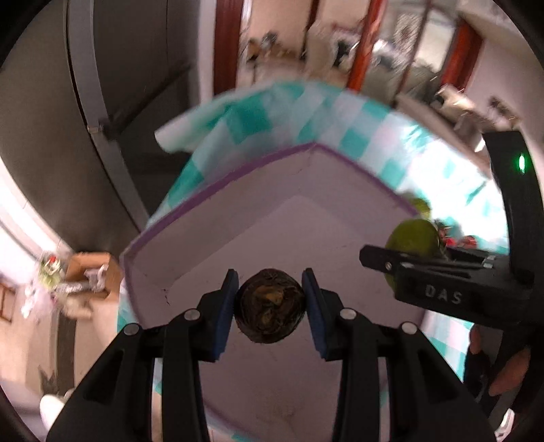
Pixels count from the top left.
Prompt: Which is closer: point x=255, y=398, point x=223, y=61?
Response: point x=255, y=398

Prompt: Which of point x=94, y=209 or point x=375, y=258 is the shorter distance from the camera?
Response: point x=375, y=258

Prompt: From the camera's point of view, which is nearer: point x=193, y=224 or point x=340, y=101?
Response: point x=193, y=224

